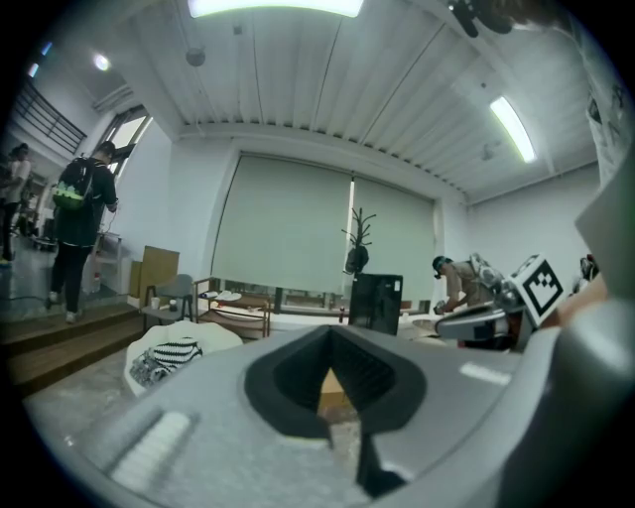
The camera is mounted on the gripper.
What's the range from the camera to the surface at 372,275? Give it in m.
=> 1.40
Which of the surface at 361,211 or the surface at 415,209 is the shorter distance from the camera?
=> surface at 361,211
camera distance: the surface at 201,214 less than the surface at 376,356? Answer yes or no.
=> no
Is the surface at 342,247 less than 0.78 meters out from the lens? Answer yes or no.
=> no
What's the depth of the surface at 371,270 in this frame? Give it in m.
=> 1.94
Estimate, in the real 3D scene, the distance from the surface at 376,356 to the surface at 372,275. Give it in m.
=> 1.42
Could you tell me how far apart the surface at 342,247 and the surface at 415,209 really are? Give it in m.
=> 1.45
